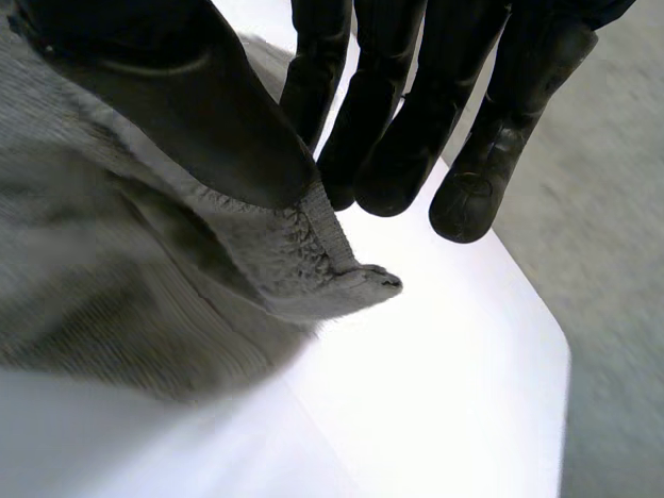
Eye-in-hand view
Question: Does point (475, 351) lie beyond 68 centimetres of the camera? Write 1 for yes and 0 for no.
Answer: 0

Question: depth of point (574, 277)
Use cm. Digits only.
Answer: 67.9

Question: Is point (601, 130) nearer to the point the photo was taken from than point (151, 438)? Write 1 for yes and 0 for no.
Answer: 0

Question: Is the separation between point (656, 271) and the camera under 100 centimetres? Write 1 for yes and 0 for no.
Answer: 1

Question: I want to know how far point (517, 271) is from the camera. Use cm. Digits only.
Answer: 69.7

